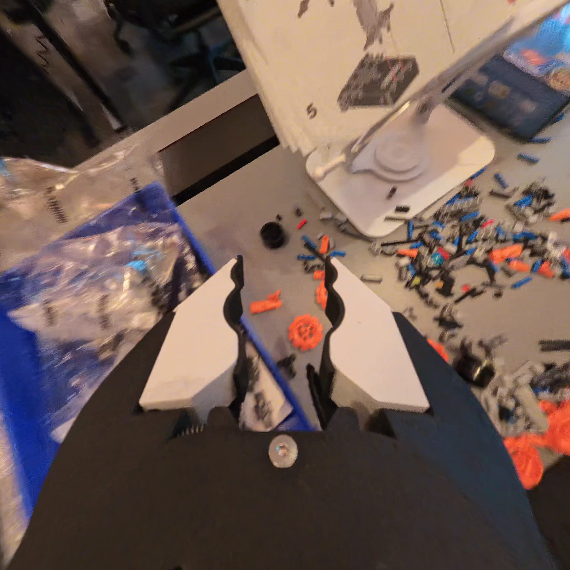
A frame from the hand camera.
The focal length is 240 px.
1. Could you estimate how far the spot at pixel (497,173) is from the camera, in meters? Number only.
0.319
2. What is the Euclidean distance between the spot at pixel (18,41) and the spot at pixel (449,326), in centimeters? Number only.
323.3
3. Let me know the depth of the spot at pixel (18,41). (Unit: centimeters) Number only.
178.2
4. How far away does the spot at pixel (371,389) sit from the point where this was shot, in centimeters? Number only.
6.4
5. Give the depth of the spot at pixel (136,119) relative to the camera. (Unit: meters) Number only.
1.432
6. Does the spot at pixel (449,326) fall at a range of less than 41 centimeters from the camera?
yes
